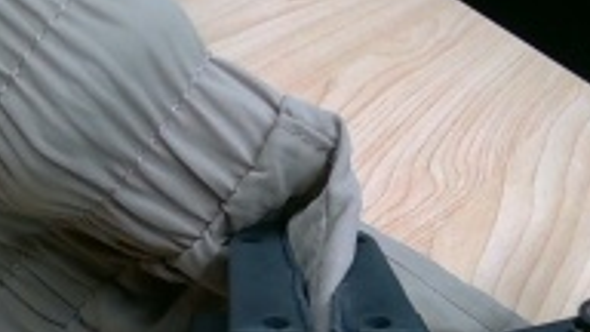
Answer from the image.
What is the depth value of the point at 554,302? Tell me briefly.
I'd say 29.7 cm.
Does the point at 422,222 fall at a range of less than 63 cm from the camera? Reply YES or NO.
YES
camera to the point at 560,152 distance pls
Tell me briefly.
That's 38.5 cm.
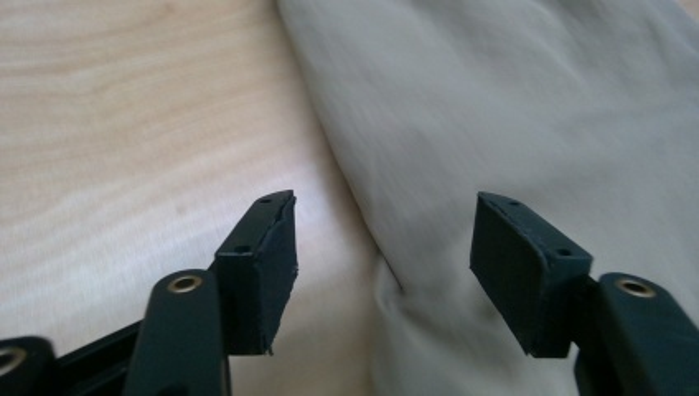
What is the depth value of the point at 543,165? Tell me briefly.
I'd say 18.3 cm.
Does the point at 228,80 fall at a range of less than 9 cm from the camera? Reply YES or NO.
NO
camera to the point at 284,60 distance pls
Tell me briefly.
That's 17.9 cm.
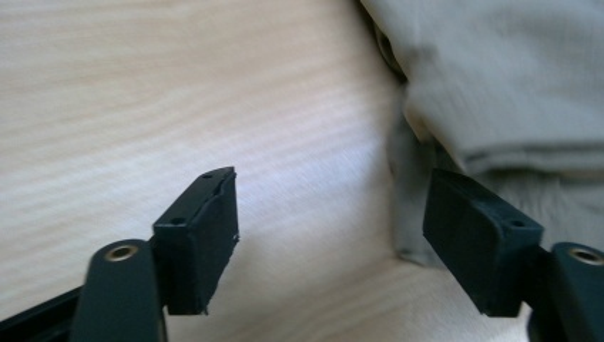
What is the depth value of the point at 378,29? Tell me briefly.
I'd say 16.3 cm.
Does the point at 24,197 fall at a range of less than 28 cm from the camera? Reply YES or NO.
YES
camera to the point at 557,238 distance pls
Tell me briefly.
That's 10.8 cm.
